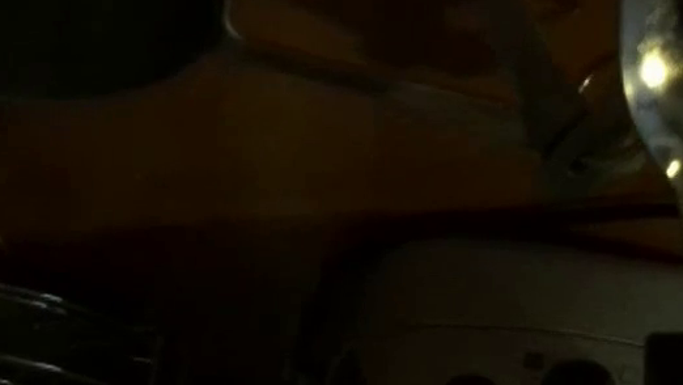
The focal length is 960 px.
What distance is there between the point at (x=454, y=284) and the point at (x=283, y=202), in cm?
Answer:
roughly 6.8 centimetres
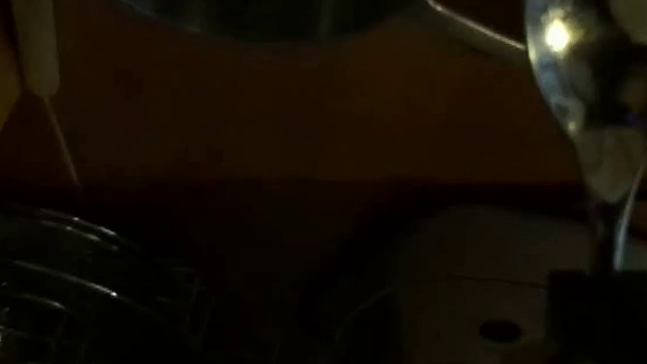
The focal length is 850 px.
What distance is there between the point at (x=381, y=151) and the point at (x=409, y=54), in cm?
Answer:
roughly 6.2 centimetres
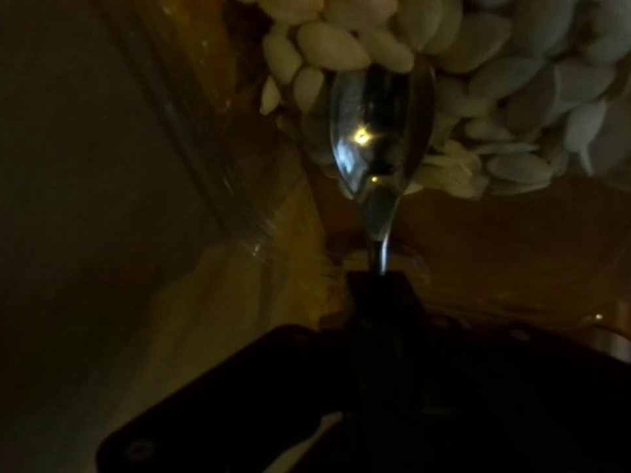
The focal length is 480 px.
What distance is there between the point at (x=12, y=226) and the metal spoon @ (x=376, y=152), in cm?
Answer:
roughly 10.3 centimetres
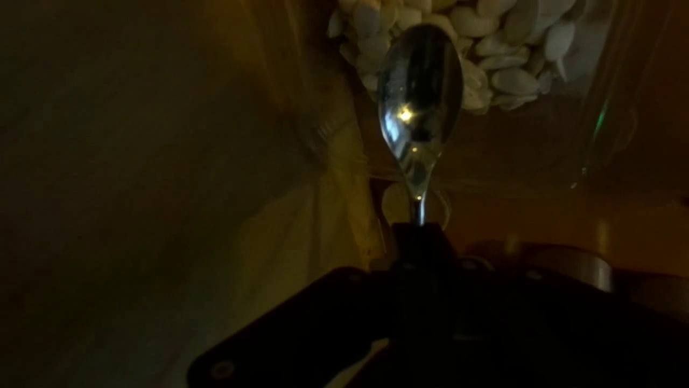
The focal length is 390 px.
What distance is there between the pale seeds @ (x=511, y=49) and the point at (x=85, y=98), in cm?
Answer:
roughly 15.9 centimetres
